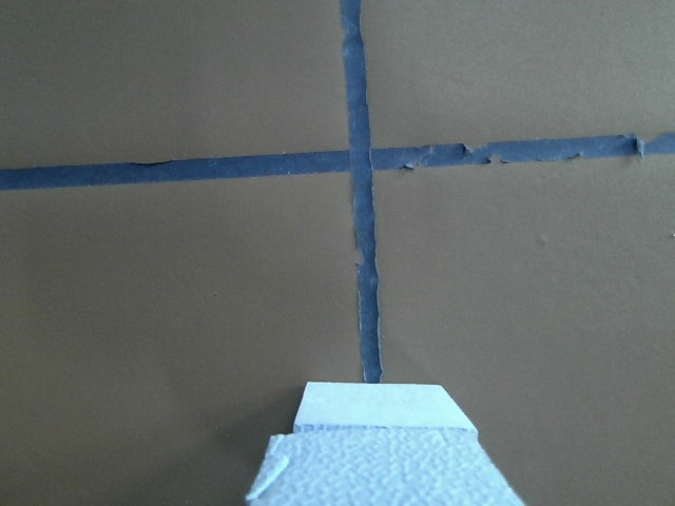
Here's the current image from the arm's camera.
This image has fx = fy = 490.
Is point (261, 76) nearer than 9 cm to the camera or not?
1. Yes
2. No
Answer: 2
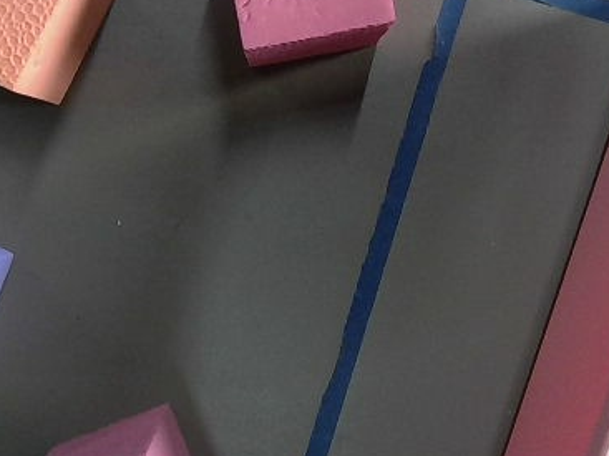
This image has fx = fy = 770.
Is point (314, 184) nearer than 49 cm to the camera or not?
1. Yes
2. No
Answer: 1
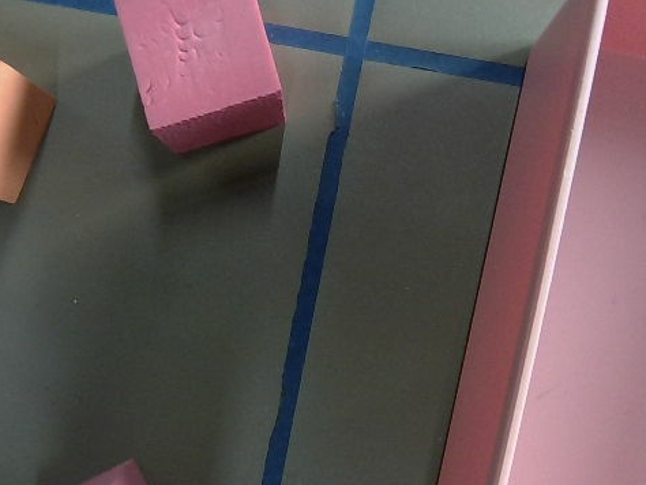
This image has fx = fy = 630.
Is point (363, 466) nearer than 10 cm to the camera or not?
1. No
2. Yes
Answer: 1
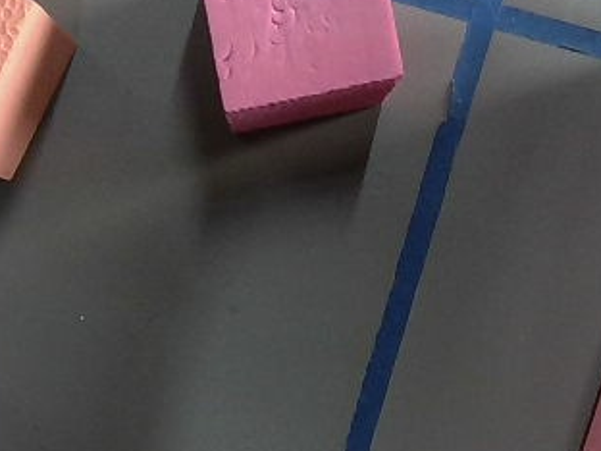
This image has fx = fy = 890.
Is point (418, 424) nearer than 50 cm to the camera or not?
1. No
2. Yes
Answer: 2
